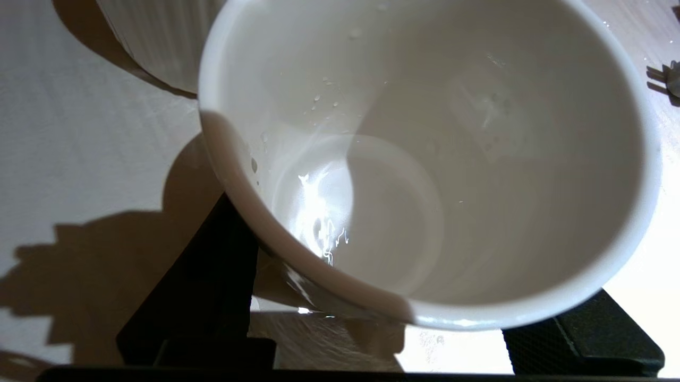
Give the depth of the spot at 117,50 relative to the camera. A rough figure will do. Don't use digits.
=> One hundred sixty-eight millimetres.
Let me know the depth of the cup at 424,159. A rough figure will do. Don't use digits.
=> One hundred forty-eight millimetres.
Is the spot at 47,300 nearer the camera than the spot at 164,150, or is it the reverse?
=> The spot at 47,300.
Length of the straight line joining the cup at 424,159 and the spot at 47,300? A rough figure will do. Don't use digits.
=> One hundred fifty-eight millimetres.
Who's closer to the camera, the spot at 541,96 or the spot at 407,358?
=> The spot at 541,96.
